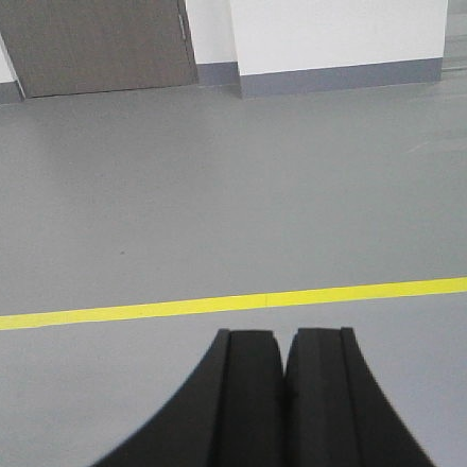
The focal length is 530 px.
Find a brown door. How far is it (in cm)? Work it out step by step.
Position in the image: (91, 42)
Edge pixels: (6, 48), (192, 48)
Span in pixels = 192 − 6 = 186 px
True span ≈ 98.1 cm
Depth = focal length × true span ÷ span in pixels = 530 × 98.1 ÷ 186 = 279.5 cm
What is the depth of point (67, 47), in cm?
279.5
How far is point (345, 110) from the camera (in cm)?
241.6
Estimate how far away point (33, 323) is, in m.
1.475
